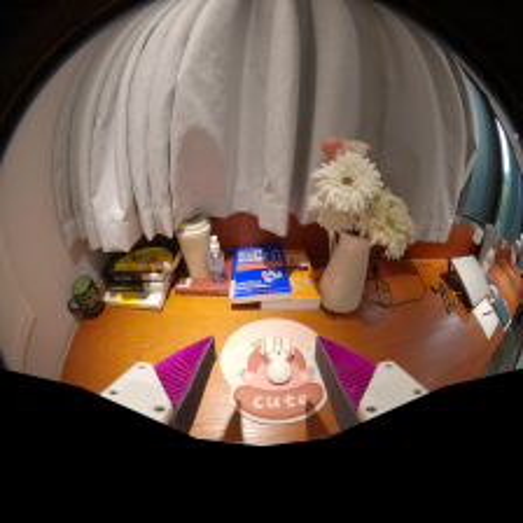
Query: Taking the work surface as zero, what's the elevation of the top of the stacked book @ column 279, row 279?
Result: Its top is 2.4 inches up.
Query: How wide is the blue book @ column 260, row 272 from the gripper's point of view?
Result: Around 5.7 inches, I'd say.
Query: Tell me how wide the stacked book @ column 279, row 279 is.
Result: It measures about 8.6 inches.
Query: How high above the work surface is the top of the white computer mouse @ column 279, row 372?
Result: It reaches 1.5 inches.
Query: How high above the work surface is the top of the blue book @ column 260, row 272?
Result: Its top is 2.4 inches up.
